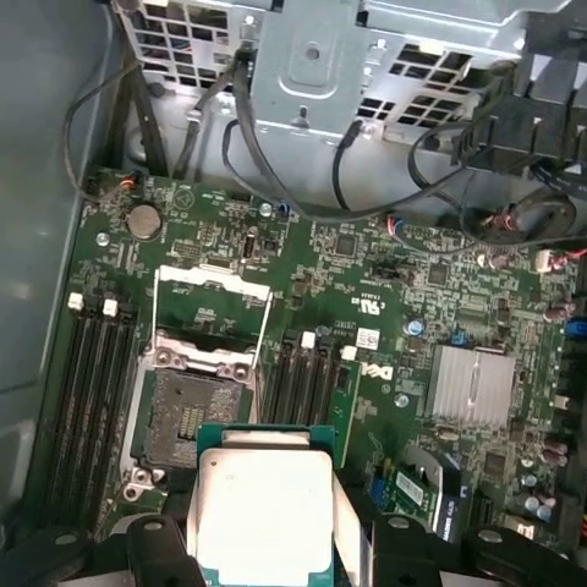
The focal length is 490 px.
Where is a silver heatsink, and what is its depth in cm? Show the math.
Pixel: (470, 390)
Edges: (431, 381), (509, 394)
Span in the image = sqrt((509 - 431)^2 + (394 - 381)^2) = 79 px
True span: about 4.5 cm
Distance = focal length * true span / span in the image = 490 * 4.5 / 79 = 27.9 cm
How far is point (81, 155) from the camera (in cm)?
28.7
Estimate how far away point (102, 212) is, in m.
0.30
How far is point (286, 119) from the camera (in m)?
0.22
